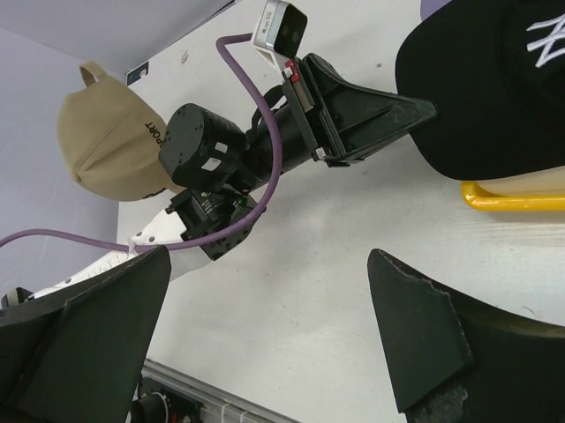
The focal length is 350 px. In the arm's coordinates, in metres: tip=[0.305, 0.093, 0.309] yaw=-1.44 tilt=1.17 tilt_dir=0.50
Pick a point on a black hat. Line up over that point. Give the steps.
Black hat: pixel (485, 59)
Where the gripper would land: (454, 264)
Error right in the image ≈ 0.064 m
Error up in the image ≈ 0.148 m
Image right, in the arm's axes = (cos(yaw), sin(yaw)) = (cos(-1.44), sin(-1.44)) = (0.130, -0.991)
Image up, in the arm's axes = (-sin(yaw), cos(yaw)) = (0.991, 0.130)
Move = error right × image right + error up × image up = 0.064 × (0.130, -0.991) + 0.148 × (0.991, 0.130) = (0.155, -0.044) m
Target = tip + move = (0.305, 0.093) + (0.155, -0.044) = (0.460, 0.049) m
Length of the move = √(0.155² + (-0.044)²) = 0.161 m
Lined up before moving (within 0.02 m)? 0.161 ≥ 0.02, so no
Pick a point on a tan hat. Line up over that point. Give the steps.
Tan hat: pixel (110, 134)
Where the gripper would land: (454, 264)
Error right in the image ≈ -0.366 m
Error up in the image ≈ 0.171 m
Image right, in the arm's axes = (cos(yaw), sin(yaw)) = (cos(-1.44), sin(-1.44)) = (0.130, -0.991)
Image up, in the arm's axes = (-sin(yaw), cos(yaw)) = (0.991, 0.130)
Move = error right × image right + error up × image up = -0.366 × (0.130, -0.991) + 0.171 × (0.991, 0.130) = (0.122, 0.385) m
Target = tip + move = (0.305, 0.093) + (0.122, 0.385) = (0.427, 0.478) m
Length of the move = √(0.122² + 0.385²) = 0.404 m
Lined up before moving (within 0.02 m)? 0.404 ≥ 0.02, so no
